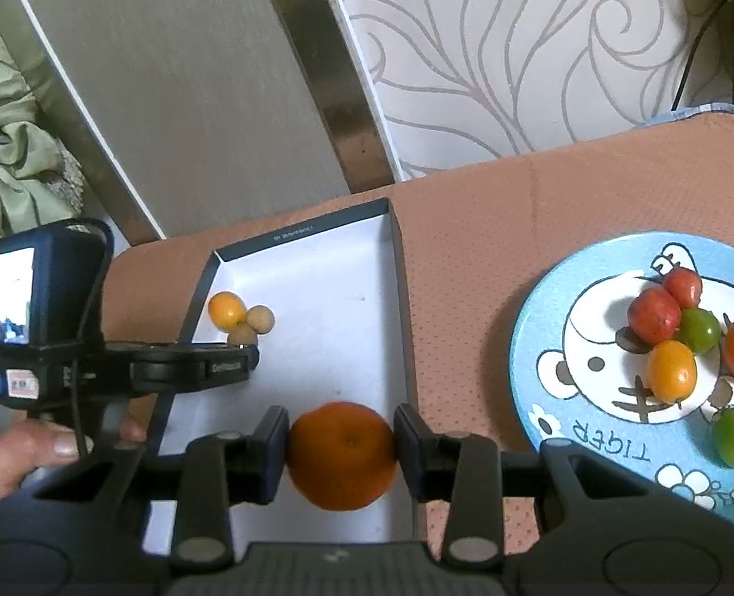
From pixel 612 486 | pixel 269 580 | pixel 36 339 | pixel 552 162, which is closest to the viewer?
pixel 269 580

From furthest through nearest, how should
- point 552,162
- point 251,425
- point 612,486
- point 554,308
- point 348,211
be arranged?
point 552,162 → point 348,211 → point 251,425 → point 554,308 → point 612,486

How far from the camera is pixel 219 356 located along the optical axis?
22.6 centimetres

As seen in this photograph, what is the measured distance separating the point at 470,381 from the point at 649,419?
0.11m

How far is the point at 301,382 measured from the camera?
318 millimetres

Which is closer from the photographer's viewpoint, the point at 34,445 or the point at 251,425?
the point at 34,445

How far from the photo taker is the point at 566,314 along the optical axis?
27.6 cm

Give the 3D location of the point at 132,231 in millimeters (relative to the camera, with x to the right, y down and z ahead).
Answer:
(-332, -97, 600)

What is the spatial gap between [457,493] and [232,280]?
0.38 meters

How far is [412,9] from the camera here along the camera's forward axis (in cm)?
44.6

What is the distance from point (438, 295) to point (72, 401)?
0.26m

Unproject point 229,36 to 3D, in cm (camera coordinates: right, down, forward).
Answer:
(-14.2, -28.0, 42.4)

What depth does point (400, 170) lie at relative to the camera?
0.59 metres

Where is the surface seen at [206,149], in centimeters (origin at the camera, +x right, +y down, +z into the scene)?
(-19.2, -18.1, 52.0)

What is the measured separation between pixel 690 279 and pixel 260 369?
0.30 m

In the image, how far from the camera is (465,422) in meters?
0.26

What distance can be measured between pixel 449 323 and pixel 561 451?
236 mm

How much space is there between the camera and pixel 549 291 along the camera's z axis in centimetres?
27.4

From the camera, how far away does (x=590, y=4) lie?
0.42m

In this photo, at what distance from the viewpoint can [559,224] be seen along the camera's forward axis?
358mm

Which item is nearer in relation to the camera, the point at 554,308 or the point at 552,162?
the point at 554,308

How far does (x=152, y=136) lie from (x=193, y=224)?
13.7 cm
